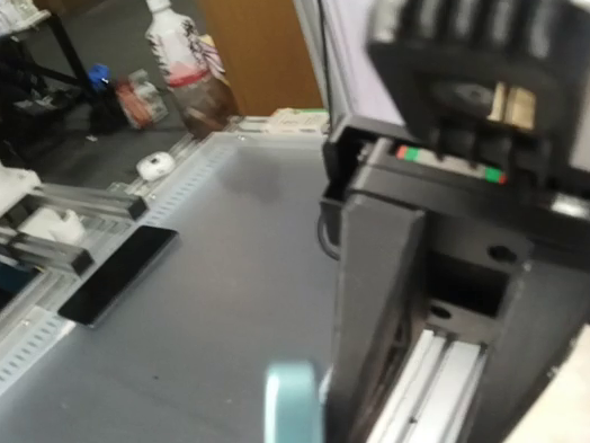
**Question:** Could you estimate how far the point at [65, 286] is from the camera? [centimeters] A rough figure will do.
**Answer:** ~69 centimeters

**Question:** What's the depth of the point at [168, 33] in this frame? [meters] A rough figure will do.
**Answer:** ~0.81 meters

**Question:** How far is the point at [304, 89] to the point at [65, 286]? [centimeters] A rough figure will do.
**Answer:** ~103 centimeters

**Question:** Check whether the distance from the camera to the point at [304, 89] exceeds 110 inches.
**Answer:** no

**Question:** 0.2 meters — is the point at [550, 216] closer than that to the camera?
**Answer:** yes

